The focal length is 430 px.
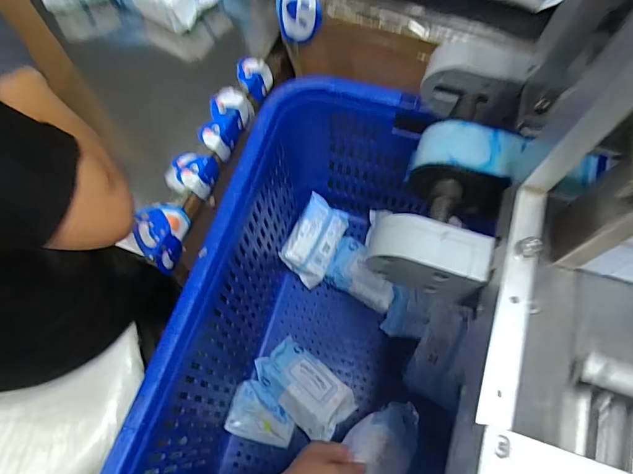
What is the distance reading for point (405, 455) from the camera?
58.2cm

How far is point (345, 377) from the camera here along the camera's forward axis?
842 mm

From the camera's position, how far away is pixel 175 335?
0.532 m

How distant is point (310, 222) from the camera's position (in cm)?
87.1

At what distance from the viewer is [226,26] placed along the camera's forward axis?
0.761 metres

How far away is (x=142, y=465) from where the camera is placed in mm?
512

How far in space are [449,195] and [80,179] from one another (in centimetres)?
33.3

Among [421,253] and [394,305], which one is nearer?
[421,253]

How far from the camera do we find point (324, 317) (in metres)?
0.884

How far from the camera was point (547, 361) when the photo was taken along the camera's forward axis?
32.6 cm

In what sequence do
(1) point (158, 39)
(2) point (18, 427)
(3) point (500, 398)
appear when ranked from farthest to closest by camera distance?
1. (1) point (158, 39)
2. (2) point (18, 427)
3. (3) point (500, 398)

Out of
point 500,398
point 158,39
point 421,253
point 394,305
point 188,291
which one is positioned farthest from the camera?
point 394,305

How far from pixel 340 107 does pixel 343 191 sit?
22.9 cm

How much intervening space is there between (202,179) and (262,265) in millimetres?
213

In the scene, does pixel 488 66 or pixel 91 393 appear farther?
pixel 91 393

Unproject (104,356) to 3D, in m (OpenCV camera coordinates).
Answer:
(-0.337, 0.190, 0.679)

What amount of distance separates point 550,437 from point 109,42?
35.64 inches

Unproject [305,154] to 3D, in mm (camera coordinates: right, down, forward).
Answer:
(-21, -152, 785)

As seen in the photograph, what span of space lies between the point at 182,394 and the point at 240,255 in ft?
0.684

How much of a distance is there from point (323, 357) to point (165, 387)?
39.5 centimetres

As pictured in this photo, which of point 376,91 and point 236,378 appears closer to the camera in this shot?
point 376,91

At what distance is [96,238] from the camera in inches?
15.05

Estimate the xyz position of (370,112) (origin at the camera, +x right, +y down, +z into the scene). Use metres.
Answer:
(0.089, -0.204, 0.698)
